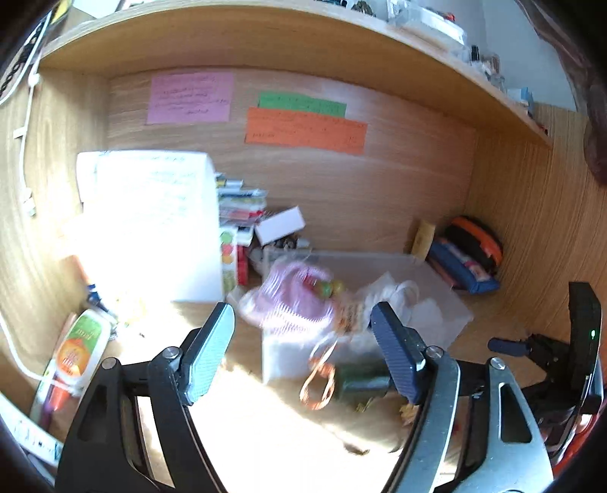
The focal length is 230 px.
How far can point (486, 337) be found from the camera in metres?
0.278

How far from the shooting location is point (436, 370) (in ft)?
0.197

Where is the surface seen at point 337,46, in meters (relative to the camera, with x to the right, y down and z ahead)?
(0.037, -0.218, 0.184)

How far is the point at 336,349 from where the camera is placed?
0.198m

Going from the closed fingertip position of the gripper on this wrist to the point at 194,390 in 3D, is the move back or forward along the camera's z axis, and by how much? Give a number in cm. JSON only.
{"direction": "back", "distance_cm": 6.9}

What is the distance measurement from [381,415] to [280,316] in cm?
15.5

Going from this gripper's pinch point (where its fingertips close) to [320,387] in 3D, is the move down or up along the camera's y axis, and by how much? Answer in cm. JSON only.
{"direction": "down", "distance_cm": 11.6}

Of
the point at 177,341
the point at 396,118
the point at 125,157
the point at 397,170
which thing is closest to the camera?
the point at 125,157

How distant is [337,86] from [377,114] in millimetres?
89

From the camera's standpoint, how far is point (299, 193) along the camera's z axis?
399mm

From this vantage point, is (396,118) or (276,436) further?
(396,118)

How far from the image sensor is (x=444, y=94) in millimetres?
259

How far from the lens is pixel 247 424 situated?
0.164m

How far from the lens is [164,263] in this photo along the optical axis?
10.48 inches

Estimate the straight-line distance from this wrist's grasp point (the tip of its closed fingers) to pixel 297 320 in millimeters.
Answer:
47

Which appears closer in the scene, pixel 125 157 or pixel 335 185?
pixel 125 157

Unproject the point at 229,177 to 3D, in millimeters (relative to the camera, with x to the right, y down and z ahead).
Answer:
(-122, -112, 360)

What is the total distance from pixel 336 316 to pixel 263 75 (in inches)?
13.89

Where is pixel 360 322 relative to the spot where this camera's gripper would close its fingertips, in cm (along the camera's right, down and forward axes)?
(5.6, 4.1, 8.3)

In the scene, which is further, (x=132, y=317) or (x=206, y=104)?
(x=206, y=104)

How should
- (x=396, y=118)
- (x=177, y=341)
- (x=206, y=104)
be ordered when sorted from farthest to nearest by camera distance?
(x=396, y=118) → (x=206, y=104) → (x=177, y=341)

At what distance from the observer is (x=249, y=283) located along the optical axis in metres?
0.357

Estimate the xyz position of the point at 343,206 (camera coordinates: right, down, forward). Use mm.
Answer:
(74, -72, 428)

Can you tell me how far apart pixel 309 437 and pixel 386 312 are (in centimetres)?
16.1

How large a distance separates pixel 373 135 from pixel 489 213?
0.324 m

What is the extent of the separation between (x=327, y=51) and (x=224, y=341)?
0.299 metres

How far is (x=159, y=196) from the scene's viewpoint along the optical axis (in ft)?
0.651
